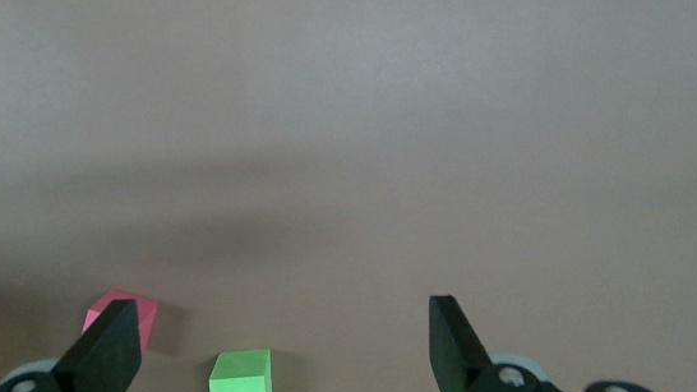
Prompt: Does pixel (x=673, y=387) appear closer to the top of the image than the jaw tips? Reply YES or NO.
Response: NO

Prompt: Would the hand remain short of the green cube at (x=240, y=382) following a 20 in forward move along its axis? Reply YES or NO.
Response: NO

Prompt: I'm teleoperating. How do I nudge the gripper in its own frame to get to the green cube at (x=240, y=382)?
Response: 6.9 cm left, then 25.8 cm down, then 33.5 cm forward

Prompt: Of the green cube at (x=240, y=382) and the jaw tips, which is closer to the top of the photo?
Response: the jaw tips

